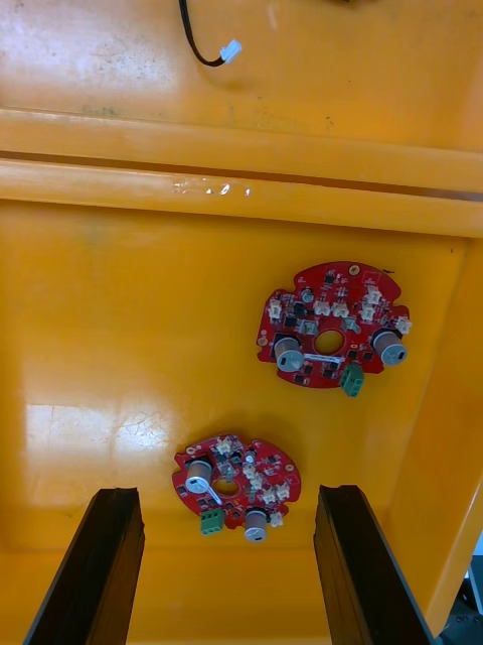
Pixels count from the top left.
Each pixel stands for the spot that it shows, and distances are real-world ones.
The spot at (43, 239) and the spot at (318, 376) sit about 189 millimeters from each other.
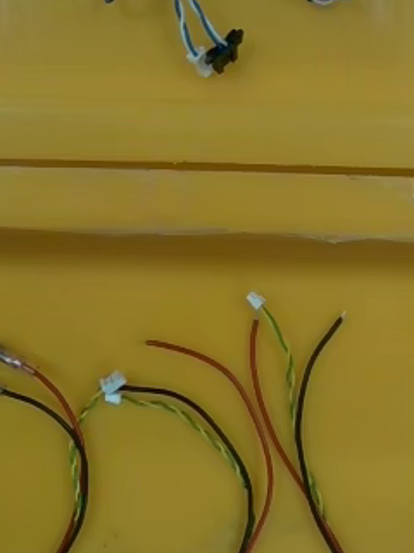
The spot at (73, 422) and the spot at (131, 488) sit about 34 millimeters from each other.
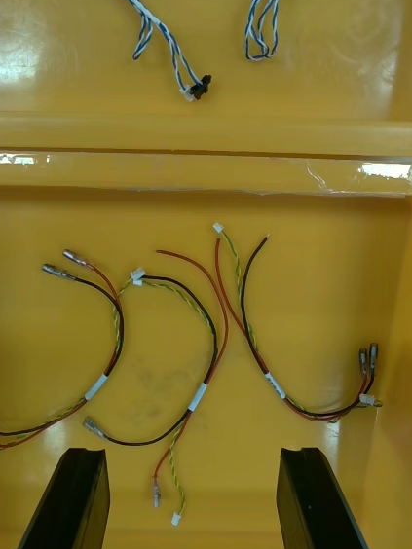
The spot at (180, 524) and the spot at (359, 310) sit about 218 millimeters from each other.
